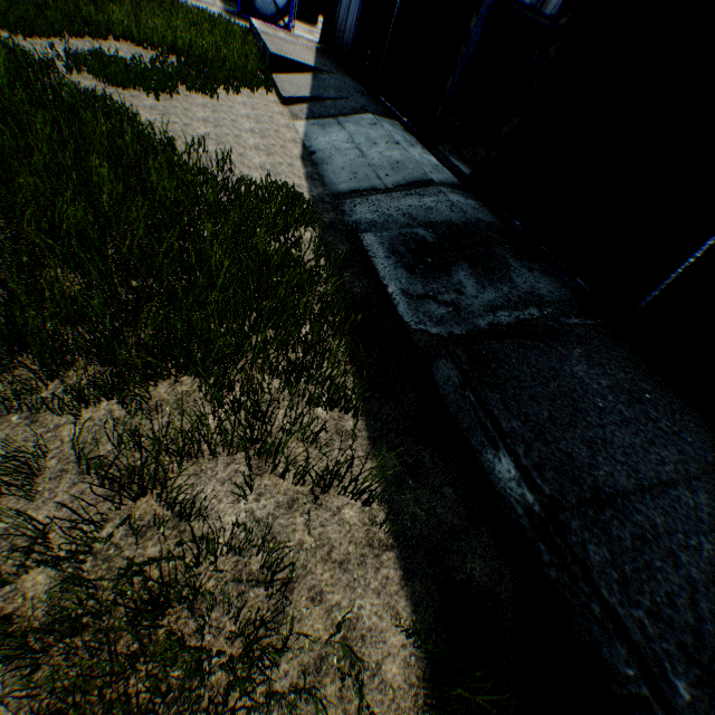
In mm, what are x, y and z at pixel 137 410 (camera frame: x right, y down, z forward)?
(-1773, 428, 2887)

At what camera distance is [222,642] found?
215cm

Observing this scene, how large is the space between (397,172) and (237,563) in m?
7.85

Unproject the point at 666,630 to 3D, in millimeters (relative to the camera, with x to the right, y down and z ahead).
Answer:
(2003, 1771, 2318)

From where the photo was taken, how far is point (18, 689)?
64.7 inches

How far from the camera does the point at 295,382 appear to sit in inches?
141

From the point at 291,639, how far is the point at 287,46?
18.5 meters

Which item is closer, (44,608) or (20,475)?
(44,608)

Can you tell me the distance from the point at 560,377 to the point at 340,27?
736 inches

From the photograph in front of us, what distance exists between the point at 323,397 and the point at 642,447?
10.5 feet

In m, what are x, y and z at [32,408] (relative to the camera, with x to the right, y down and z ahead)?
(-2.49, 0.39, 2.74)

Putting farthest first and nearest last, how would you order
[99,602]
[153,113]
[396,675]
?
[153,113]
[396,675]
[99,602]

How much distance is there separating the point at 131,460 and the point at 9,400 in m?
1.00

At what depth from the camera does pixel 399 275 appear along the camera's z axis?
17.4 feet

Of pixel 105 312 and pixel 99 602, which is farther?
pixel 105 312

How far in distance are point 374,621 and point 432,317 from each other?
3.39 m

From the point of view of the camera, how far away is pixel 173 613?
202cm

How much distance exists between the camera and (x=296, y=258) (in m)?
4.32

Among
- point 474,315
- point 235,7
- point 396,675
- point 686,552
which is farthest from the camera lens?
point 235,7

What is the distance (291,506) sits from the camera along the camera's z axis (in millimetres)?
2814

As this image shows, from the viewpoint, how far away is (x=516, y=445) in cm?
305

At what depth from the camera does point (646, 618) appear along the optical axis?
7.66 ft

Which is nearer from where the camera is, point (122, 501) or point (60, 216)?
point (122, 501)
